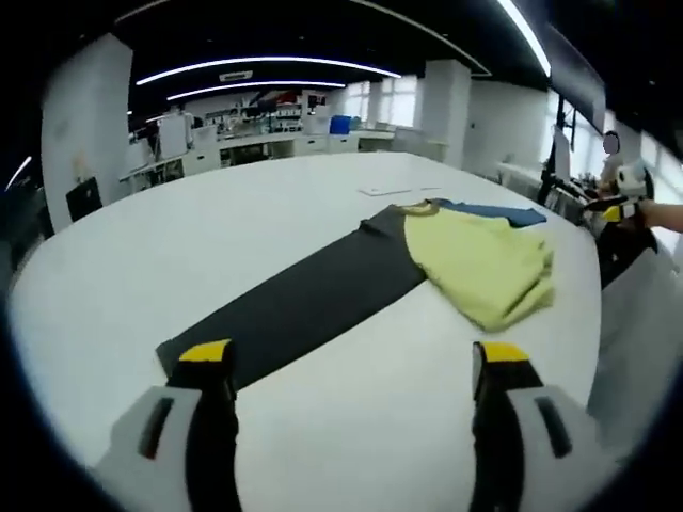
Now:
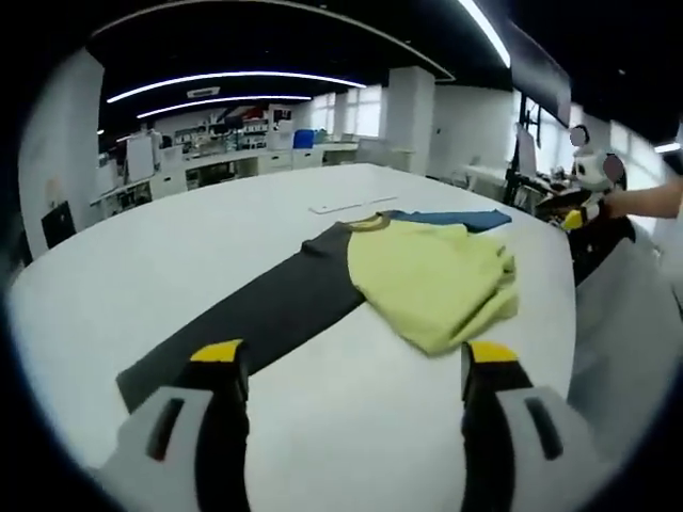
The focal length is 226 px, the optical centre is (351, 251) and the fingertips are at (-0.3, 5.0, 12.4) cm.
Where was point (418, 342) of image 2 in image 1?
[477, 319]
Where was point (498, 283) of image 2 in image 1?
[540, 275]
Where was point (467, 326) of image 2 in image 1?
[516, 309]
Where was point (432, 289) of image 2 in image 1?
[485, 274]
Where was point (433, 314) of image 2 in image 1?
[488, 295]
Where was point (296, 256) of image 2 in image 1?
[354, 233]
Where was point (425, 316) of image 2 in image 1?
[482, 296]
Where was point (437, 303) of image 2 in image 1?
[490, 286]
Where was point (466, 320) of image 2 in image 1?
[515, 304]
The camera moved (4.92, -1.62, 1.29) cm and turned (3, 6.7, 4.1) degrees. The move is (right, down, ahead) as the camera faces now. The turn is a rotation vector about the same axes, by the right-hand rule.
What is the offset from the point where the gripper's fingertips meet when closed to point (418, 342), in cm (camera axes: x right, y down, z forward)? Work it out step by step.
Same point in image 1: (477, 319)
Lens distortion: too large to triangulate
Depth by eye ≈ 21.1 cm
Right of the camera ≈ 6.9 cm
Down from the camera ≈ 9.4 cm
From the fingertips = (right, down, depth) - fingertips = (6.9, 9.4, 21.1) - (-0.3, 5.0, 12.4) = (7.2, 4.4, 8.7) cm
Between the fingers? no
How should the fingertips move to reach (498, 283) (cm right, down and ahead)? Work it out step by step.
Same point in image 1: (540, 275)
Lens distortion: too large to triangulate
Depth by eye ≈ 27.2 cm
Right of the camera ≈ 21.1 cm
Down from the camera ≈ 4.6 cm
From the fingertips = (right, down, depth) - fingertips = (21.1, 4.6, 27.2) - (-0.3, 5.0, 12.4) = (21.4, -0.4, 14.8) cm
Between the fingers? no
